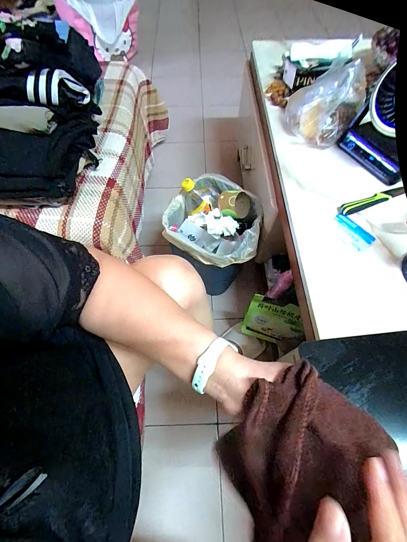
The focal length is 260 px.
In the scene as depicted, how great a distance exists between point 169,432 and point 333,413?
61.5 centimetres

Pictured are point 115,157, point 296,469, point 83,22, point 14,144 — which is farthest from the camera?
point 83,22

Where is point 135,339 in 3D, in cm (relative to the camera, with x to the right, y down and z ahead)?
(-8.0, 8.0, 30.0)

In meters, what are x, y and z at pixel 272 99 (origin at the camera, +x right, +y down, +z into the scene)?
(0.183, -0.456, 0.682)

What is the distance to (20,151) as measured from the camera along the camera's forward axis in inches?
20.32

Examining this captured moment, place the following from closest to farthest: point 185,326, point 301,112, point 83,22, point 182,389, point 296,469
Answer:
point 296,469 < point 185,326 < point 301,112 < point 182,389 < point 83,22

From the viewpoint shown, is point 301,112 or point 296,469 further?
point 301,112

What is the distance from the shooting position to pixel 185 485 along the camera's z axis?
26.12 inches

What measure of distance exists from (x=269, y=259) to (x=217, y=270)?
168 millimetres

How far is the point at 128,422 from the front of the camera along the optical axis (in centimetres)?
35.7

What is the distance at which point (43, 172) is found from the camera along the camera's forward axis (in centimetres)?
52.4

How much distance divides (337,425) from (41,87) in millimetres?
713

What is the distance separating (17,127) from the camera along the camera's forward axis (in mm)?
498

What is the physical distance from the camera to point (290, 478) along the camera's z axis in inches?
8.63

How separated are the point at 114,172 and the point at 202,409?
68.9 cm

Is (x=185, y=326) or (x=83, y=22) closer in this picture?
(x=185, y=326)

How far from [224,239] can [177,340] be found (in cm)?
45.9

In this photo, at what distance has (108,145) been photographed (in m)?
0.687

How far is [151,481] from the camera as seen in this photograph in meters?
0.663

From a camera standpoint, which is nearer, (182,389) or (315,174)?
(315,174)

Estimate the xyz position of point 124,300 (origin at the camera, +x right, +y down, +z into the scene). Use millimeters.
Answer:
(-94, 36, 308)

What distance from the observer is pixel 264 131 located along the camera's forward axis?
0.734 metres

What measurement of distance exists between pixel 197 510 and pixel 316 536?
25.79 inches
